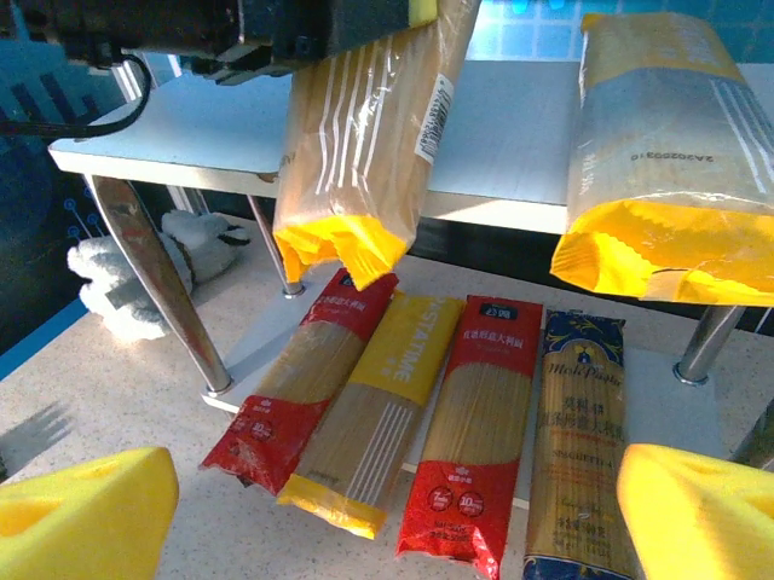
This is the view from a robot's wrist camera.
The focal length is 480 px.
- Turning the photo 90 degrees so its left edge becomes the bottom, would the red pack at pixel (259, 450) be above or below the gripper?
- below
- After a vertical cut through the gripper's center, which piece, right or left, should I keep to get rid of the yellow pack at pixel (342, 480)?
- right
